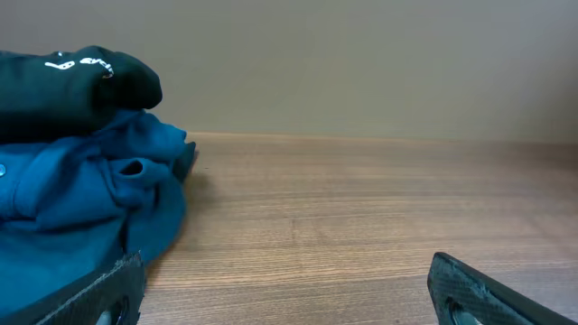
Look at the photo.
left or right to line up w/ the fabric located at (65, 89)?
left
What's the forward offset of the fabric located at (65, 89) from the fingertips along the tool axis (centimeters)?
16.8
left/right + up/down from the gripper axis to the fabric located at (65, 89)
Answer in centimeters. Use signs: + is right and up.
(-18.3, 2.2)
